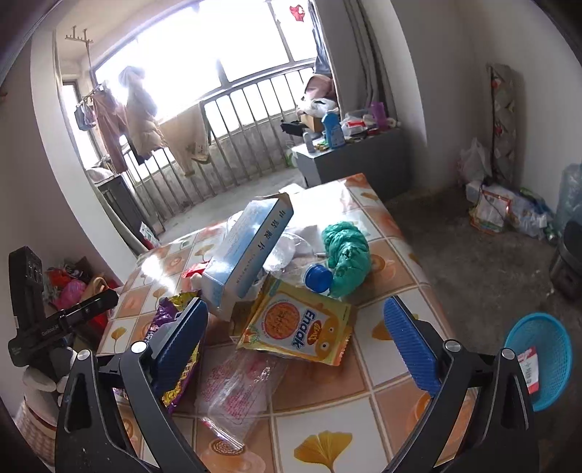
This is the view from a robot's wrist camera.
In terms of distance from the camera, does the spot at (215, 62) exceed the yellow snack packet at (302, 331)?
(1) No
(2) Yes
(2)
Along the viewing direction, how far away is the tabletop at (393, 368)?
(1) 17 centimeters
(2) 29 centimeters
(1)
What's the depth of the spot at (204, 72) in this frame?
(1) 82 centimeters
(2) 365 centimeters
(3) 770 centimeters
(4) 173 centimeters
(4)
